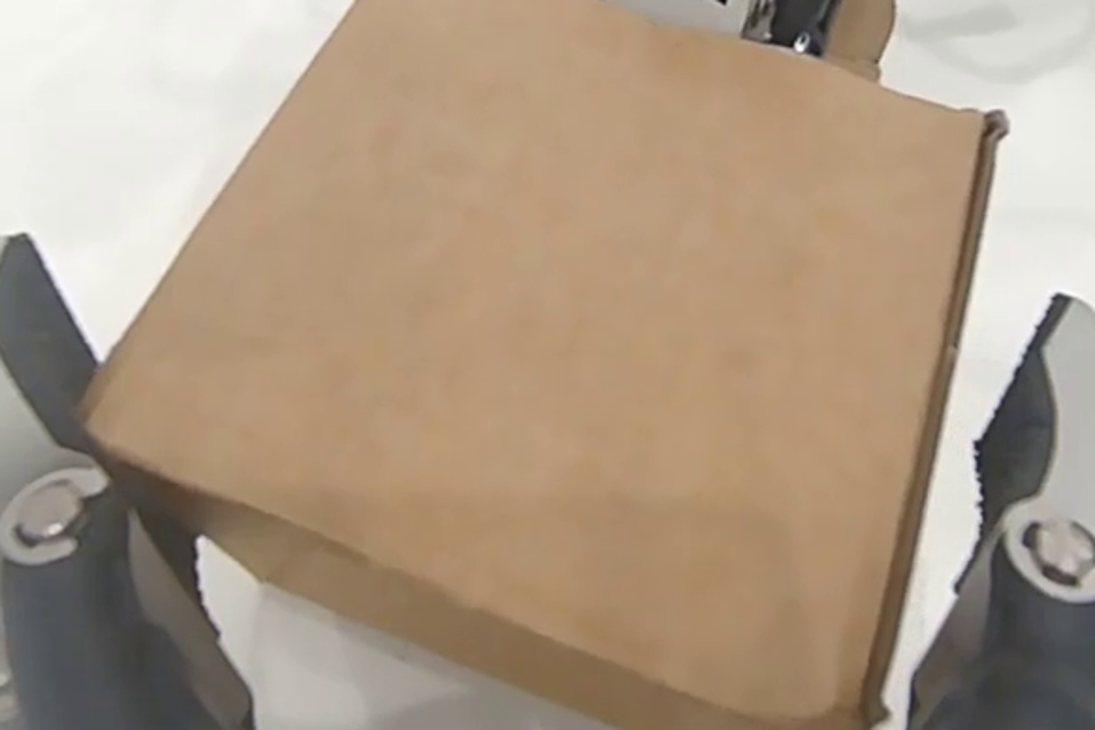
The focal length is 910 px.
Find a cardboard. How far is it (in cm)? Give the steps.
Position in the image: (550, 350)
Endpoints: (202, 220), (927, 465)
Span in the image = √((927 - 202)² + (465 - 220)²) = 765 px
Physical span ≈ 8.2 cm
Distance from the camera = focal length × physical span / span in the image = 910 × 8.2 / 765 = 9.8 cm
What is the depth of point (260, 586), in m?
0.156
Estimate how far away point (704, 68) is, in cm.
11.5
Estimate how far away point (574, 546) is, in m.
0.083
